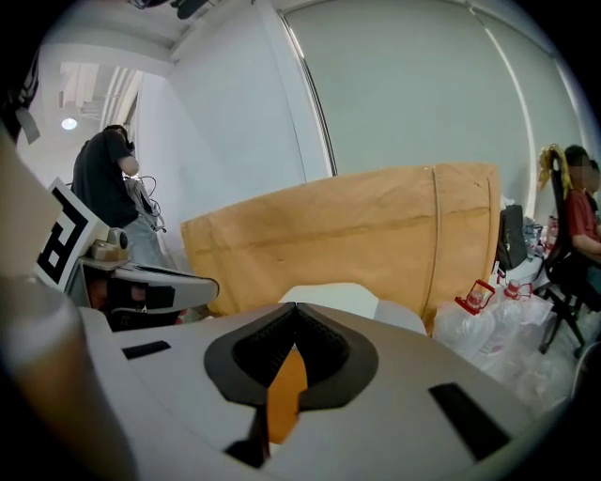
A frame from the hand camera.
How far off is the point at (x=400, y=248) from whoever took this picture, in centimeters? 51.4 cm
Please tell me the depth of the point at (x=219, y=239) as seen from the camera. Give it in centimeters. 82.5 cm
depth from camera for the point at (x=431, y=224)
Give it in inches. 17.4 in
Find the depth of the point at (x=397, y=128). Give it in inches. 20.3 in
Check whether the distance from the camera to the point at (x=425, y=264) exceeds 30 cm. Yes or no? Yes
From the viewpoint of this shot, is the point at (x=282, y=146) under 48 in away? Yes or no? Yes
